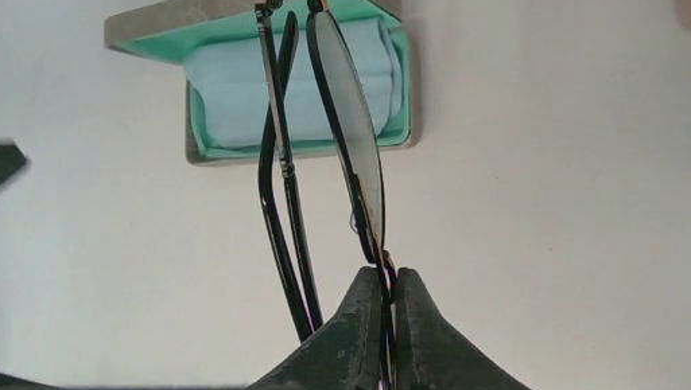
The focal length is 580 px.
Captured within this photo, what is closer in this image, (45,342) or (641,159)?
(641,159)

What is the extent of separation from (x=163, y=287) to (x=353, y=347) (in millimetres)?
352

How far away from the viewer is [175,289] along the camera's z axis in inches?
16.17

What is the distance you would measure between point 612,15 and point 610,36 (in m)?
0.011

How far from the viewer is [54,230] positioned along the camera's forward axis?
475mm

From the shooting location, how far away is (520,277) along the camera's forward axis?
0.295 metres

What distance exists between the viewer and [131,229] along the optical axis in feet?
1.426

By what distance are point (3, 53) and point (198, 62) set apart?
0.820ft

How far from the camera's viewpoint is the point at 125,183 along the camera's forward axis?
439mm

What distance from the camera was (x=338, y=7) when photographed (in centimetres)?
29.6

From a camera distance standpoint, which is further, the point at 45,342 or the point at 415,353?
the point at 45,342

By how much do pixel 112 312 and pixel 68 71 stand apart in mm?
193

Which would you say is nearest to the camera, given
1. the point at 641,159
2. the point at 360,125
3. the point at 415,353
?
the point at 415,353

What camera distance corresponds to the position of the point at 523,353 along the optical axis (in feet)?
0.956

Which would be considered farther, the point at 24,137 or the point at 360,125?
the point at 24,137

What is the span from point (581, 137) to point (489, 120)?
0.161 feet

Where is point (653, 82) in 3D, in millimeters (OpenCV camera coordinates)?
(149, -54, 268)

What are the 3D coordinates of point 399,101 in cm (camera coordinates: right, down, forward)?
(3.2, -5.3, 33.1)

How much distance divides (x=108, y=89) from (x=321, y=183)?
0.202 m

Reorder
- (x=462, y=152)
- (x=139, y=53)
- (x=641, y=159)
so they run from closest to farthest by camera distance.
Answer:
(x=641, y=159), (x=462, y=152), (x=139, y=53)

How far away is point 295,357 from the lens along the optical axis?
0.089 meters

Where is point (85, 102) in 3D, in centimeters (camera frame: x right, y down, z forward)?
(-19.8, -7.1, 46.5)

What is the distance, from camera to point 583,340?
277 millimetres
